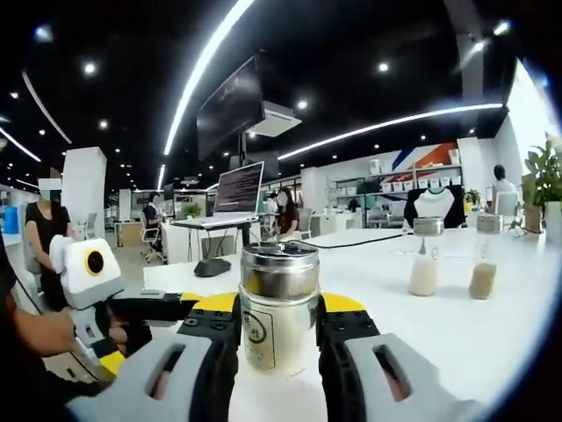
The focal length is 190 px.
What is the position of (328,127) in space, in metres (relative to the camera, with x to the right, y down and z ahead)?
(1.214, -2.012, 4.092)

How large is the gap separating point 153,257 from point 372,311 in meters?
4.176

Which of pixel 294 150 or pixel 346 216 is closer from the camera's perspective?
pixel 346 216

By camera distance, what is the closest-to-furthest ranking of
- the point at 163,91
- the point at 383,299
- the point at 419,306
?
the point at 419,306, the point at 383,299, the point at 163,91

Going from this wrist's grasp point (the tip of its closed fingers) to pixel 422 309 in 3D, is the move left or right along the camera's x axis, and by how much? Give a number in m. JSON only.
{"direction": "right", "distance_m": 0.187}

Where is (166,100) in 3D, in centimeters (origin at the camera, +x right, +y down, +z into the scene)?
(-200.8, -195.9, 242.5)

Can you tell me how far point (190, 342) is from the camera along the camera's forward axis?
0.163ft

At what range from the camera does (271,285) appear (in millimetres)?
86

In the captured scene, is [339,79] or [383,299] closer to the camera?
[383,299]

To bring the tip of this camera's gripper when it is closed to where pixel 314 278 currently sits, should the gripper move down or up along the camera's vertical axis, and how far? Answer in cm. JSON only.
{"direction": "up", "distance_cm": 1.9}

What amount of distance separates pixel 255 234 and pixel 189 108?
8.953ft

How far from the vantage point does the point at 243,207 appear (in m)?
0.798

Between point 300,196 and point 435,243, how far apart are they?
5.891 m

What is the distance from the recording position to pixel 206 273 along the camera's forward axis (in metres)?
0.382

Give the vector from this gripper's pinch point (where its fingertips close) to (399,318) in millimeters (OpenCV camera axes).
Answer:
(141, 82, 41)

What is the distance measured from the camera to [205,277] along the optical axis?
1.248ft

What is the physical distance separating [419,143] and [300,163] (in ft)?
12.751

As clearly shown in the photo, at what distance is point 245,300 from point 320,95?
11.794ft

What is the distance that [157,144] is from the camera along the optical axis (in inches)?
154.70

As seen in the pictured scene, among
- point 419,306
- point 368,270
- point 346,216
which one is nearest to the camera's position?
point 419,306

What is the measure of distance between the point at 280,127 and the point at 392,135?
130.06 inches

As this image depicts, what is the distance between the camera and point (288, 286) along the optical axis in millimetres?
86

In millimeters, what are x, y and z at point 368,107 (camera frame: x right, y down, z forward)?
(1853, -2133, 3095)

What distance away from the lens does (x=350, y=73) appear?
2171 millimetres

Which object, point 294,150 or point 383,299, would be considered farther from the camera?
point 294,150

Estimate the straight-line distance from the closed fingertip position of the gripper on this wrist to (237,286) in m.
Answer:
0.251

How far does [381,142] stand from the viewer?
464.0 cm
